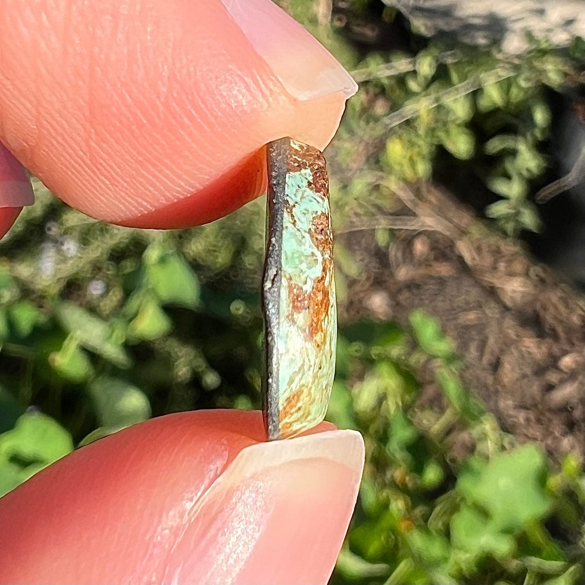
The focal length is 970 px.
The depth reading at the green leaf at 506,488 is twenty-one centimetres.
